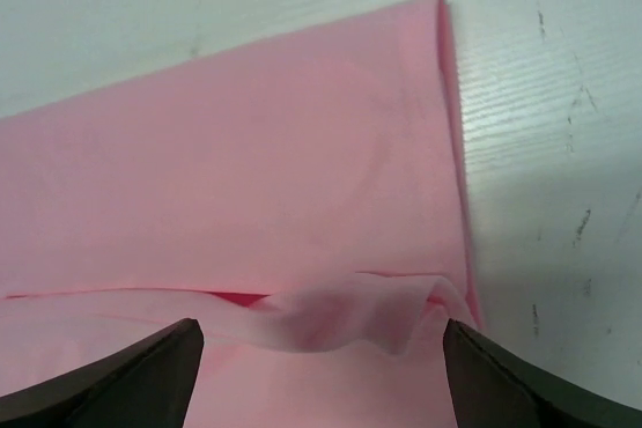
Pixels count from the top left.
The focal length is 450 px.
The left/right gap between the gripper fingers and the pink cloth at x=260, y=191 measures 3.4 cm left.
In the gripper's forward direction, the gap from the tips to the pink cloth at x=260, y=191 measures 9.3 cm.
